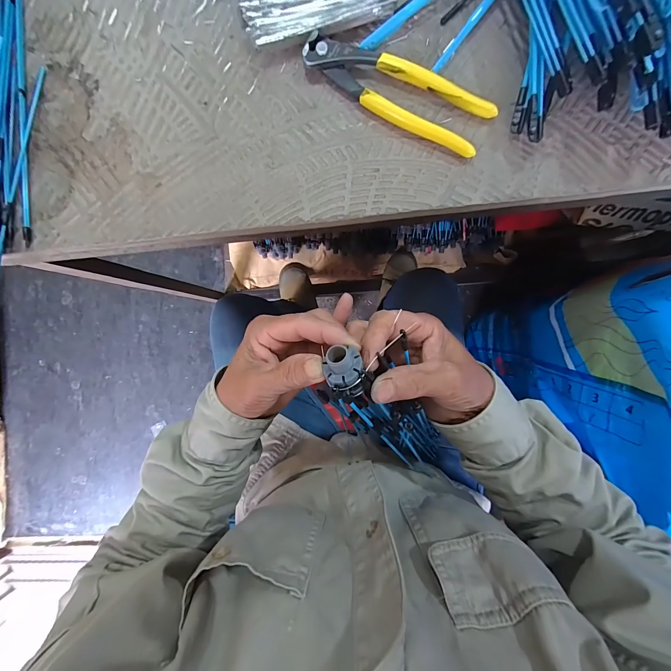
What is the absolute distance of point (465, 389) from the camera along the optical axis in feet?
0.71

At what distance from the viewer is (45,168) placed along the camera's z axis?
0.30 metres

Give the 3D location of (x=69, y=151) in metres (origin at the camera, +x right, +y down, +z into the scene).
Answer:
(-0.251, -0.173, 0.299)

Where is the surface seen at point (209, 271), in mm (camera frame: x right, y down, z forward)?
(-417, -214, 1052)

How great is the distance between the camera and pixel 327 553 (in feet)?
0.72

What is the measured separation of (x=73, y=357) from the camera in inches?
43.20

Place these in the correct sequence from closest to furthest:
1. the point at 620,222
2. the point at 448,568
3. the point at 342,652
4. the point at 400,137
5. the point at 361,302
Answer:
the point at 342,652 → the point at 448,568 → the point at 400,137 → the point at 620,222 → the point at 361,302

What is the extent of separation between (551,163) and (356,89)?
0.18m

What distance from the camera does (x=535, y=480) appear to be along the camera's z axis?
245 mm

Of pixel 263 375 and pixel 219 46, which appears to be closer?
pixel 263 375

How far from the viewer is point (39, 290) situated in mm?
1091

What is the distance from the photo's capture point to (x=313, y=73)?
28.0cm

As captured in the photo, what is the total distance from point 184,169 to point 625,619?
44.1 cm

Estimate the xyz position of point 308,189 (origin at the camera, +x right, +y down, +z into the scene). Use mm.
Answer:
(-24, -129, 282)

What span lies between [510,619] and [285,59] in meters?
0.43

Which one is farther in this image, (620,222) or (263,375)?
(620,222)

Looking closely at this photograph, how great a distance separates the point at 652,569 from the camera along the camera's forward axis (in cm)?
20.8

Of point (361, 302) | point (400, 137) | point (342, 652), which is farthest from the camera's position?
point (361, 302)

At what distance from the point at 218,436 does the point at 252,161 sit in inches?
9.41

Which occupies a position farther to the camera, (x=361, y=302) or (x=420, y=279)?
(x=361, y=302)

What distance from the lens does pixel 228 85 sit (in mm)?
287

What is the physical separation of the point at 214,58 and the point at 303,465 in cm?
44.3

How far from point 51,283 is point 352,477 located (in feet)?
4.27
